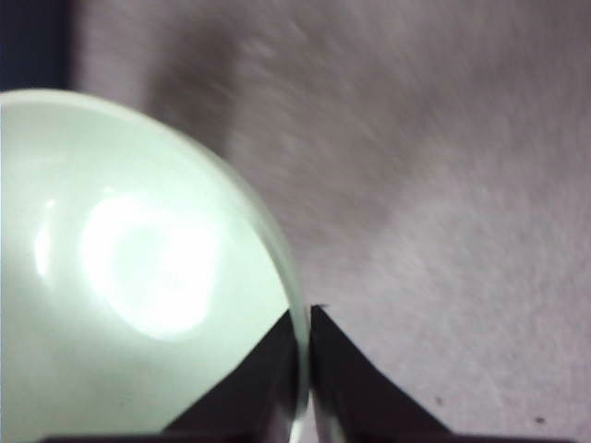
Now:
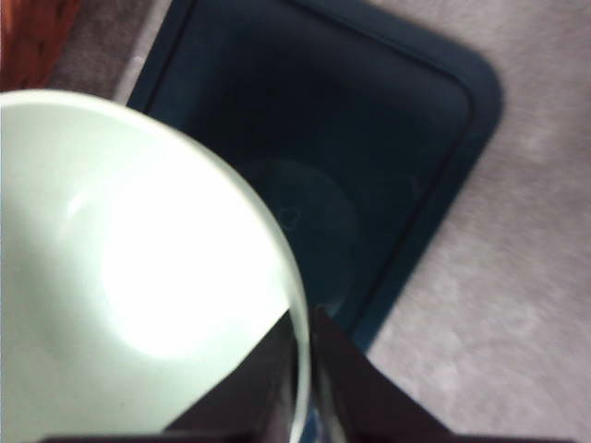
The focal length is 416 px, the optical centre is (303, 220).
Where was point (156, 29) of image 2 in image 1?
out of view
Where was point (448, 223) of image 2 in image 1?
[88, 61]
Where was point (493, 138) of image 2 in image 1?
out of view
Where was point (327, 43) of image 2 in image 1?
out of view
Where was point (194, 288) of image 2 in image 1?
out of view
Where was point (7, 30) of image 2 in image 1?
out of view
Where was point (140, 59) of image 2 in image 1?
out of view
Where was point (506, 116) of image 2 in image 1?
out of view
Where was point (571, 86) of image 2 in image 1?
out of view
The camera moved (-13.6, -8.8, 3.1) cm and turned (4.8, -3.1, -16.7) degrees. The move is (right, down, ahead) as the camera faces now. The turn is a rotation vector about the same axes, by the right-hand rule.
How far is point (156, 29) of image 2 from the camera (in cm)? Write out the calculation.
In image 1: out of view, so can't triangulate
Depth by eye ≈ 20.8 cm
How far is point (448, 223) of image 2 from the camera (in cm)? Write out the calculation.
In image 1: (88, 61)
Lens distortion: small
Without the rotation = (88, 61) rotated by (-4.8, 3.1, 16.7) degrees = (168, 54)
Shift in x = 168 - 448 = -280 px
Pixels from centre = 168 - 303 = -135 px
Depth = (focal length · move right - pixels from centre · move ahead) / shift = (416 · (-13.6) - (-135) · 3.1) / (-280) = (-5657.6 - (-418.5)) / (-280) = -5239.1 / (-280) = 18.7 cm
